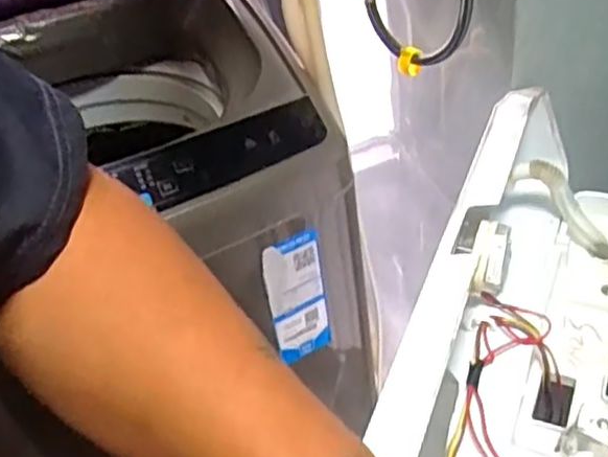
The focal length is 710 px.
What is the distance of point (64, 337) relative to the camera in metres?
0.316

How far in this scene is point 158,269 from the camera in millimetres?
328

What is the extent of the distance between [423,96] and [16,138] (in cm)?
61.3

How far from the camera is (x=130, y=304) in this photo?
0.315 m

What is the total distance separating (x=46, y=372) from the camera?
12.67 inches

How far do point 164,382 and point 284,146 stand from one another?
395mm

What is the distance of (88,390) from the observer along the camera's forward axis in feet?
1.048

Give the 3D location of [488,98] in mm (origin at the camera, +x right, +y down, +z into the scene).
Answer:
(196, -138, 729)

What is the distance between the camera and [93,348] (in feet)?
1.031

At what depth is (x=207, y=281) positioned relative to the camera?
1.120 ft

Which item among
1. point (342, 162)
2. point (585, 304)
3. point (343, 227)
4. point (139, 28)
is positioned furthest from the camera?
point (139, 28)

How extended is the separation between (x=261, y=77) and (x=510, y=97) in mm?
329

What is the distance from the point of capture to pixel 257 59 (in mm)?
832

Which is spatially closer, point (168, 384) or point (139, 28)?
point (168, 384)

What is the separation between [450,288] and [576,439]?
0.128 meters

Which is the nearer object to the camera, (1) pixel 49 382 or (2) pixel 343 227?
(1) pixel 49 382

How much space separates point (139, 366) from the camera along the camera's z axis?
31.2 cm

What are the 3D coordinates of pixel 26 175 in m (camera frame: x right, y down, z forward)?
(-0.114, -0.023, 0.303)

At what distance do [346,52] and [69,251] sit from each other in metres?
0.937

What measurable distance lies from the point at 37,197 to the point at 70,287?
41 millimetres

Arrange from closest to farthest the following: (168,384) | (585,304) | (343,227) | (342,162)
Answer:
(168,384), (585,304), (342,162), (343,227)

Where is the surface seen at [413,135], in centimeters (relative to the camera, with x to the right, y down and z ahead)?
(14.3, -12.2, 91.1)

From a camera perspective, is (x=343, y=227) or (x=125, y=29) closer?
(x=343, y=227)
